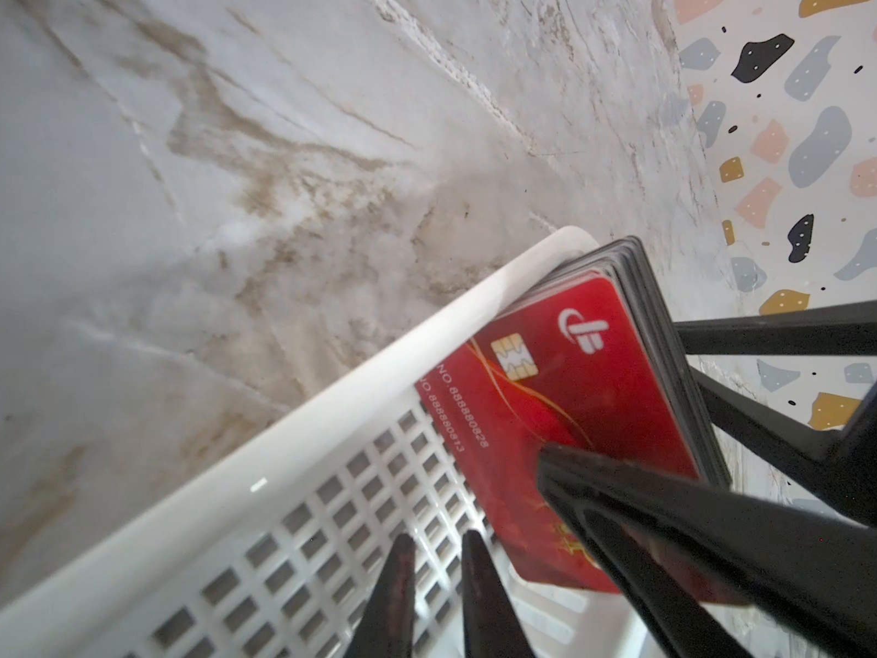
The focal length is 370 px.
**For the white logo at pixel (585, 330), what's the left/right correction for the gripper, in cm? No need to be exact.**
I'd say 3 centimetres to the right.

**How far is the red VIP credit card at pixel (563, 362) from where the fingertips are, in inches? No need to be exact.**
2 inches from the fingertips.

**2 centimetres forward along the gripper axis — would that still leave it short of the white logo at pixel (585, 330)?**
no

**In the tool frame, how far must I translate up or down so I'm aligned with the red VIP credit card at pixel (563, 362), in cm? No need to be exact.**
Move the gripper 5 centimetres up.

